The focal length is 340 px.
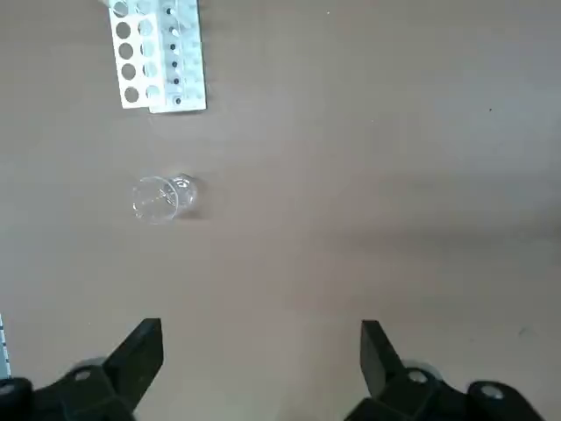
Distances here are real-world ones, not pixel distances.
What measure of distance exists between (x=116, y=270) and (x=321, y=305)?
40.8cm

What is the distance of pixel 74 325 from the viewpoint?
2.317 feet

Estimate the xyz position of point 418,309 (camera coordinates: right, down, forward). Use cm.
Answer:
(24.8, 17.1, 61.6)

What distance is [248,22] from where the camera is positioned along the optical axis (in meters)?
0.554

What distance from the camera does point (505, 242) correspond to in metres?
0.577

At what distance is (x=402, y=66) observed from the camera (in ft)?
1.776

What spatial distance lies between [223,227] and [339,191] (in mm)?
219

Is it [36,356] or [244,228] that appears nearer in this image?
[244,228]

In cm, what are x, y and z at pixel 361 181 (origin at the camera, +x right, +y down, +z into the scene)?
(13.6, -5.9, 58.4)

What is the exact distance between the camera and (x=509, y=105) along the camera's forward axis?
21.07 inches

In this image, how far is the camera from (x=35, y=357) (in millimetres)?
735

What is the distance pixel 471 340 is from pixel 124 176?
708mm

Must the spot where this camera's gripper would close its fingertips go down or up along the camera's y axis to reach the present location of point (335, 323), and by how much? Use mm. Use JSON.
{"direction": "down", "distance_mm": 152}

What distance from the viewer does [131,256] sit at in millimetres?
660

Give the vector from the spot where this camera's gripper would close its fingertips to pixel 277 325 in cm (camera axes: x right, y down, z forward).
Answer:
(-0.1, 16.2, 49.7)

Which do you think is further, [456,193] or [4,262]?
[4,262]

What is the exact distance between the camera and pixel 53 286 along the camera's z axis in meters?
0.694

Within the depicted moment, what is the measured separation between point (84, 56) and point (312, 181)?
1.508 feet

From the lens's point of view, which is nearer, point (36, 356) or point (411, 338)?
point (411, 338)

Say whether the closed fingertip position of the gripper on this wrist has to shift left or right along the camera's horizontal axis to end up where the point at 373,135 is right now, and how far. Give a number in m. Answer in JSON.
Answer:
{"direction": "right", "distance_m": 0.162}

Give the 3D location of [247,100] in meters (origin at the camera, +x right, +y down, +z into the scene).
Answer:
(-0.059, -0.196, 0.579)

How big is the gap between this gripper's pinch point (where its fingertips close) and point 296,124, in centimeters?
46.9

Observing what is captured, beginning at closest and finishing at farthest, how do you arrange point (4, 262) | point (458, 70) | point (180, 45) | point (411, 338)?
point (458, 70), point (180, 45), point (411, 338), point (4, 262)

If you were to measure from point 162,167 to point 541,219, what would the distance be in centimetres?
66.0

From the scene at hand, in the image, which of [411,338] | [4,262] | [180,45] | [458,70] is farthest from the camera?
[4,262]

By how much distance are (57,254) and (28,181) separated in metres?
0.153

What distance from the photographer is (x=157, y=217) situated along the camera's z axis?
2.095 ft
